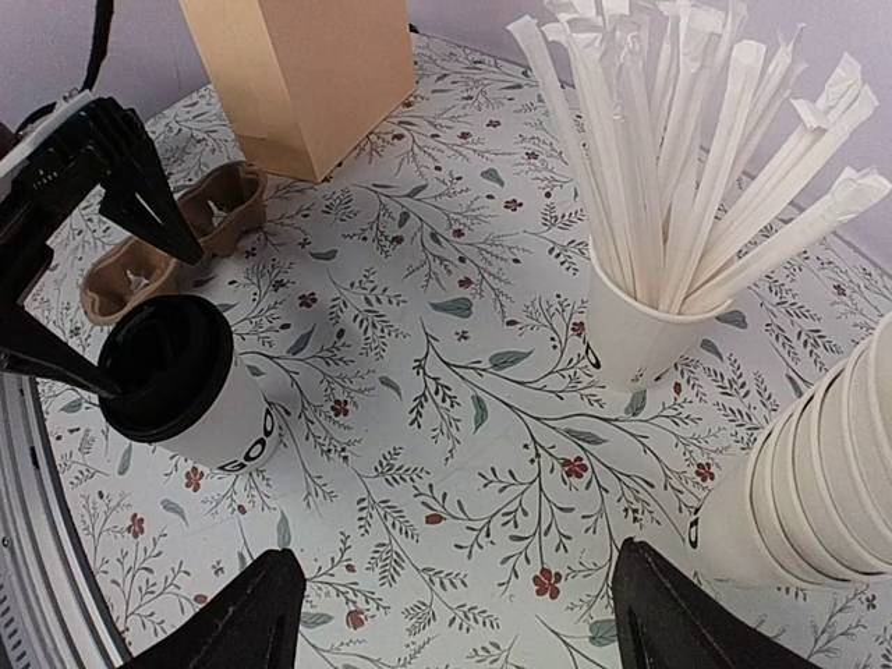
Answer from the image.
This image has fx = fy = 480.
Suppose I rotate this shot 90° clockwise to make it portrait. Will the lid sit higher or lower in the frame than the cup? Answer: higher
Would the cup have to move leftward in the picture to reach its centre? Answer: yes
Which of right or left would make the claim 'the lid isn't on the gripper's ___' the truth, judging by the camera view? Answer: right
